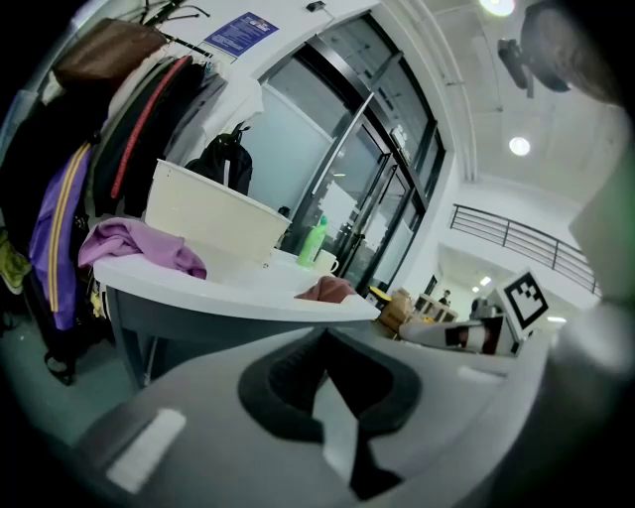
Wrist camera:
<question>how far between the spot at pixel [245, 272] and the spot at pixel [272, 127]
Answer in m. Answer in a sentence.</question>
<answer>The spot at pixel [245, 272] and the spot at pixel [272, 127] sit about 1.29 meters from each other.</answer>
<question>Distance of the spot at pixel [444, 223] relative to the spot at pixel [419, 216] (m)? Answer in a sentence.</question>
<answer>A string stretched from the spot at pixel [419, 216] to the spot at pixel [444, 223] would measure 1.13 meters.</answer>
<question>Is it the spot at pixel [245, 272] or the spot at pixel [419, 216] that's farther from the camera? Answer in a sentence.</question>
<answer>Of the spot at pixel [245, 272] and the spot at pixel [419, 216], the more distant from the viewpoint is the spot at pixel [419, 216].</answer>
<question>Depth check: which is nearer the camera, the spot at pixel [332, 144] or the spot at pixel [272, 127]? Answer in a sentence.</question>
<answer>Of the spot at pixel [332, 144] and the spot at pixel [272, 127], nearest the camera position is the spot at pixel [272, 127].</answer>
